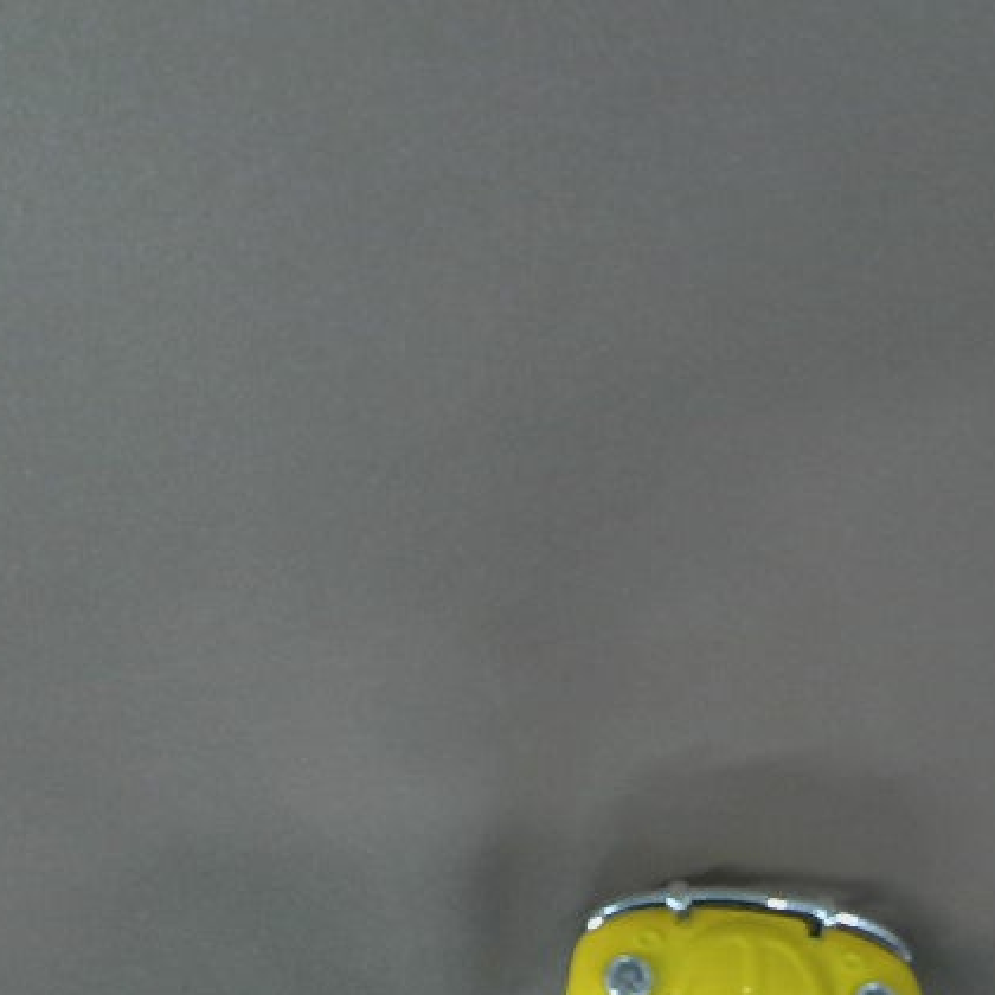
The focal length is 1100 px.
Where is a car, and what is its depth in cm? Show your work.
Position in the image: (695, 984)
Edges: (567, 981), (915, 981)
Span in pixels = 915 − 567 = 348 px
True span ≈ 4.4 cm
Distance = focal length × true span ÷ span in pixels = 1100 × 4.4 ÷ 348 = 13.9 cm
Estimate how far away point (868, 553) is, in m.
0.150
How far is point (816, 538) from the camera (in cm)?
15.0
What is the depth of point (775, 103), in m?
0.139
